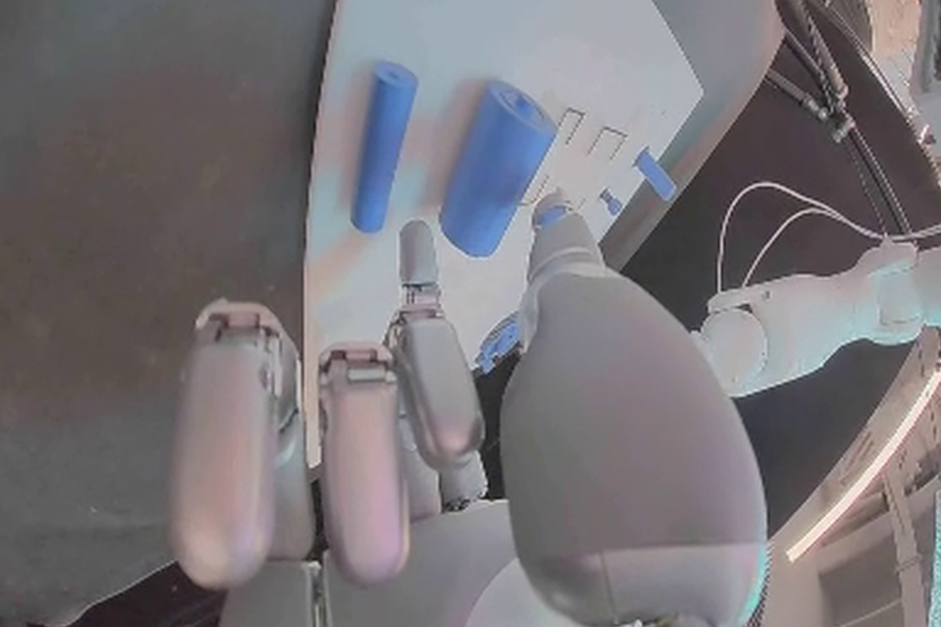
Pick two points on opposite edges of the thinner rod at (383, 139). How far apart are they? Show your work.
Real size ≈ 5.0 cm
Endpoints: (367, 231), (398, 64)
Apparent size = √((398 - 367)² + (231 - 64)²) = 170 px
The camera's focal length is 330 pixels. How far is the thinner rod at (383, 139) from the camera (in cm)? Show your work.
Distance = focal length · real size / apparent size = 330 · 5.0 / 170 = 9.7 cm
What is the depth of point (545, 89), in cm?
15.3
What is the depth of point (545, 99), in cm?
15.7
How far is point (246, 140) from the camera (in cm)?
8.0
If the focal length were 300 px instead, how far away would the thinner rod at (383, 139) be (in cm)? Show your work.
Distance = focal length · real size / apparent size = 300 · 5.0 / 170 = 8.8 cm
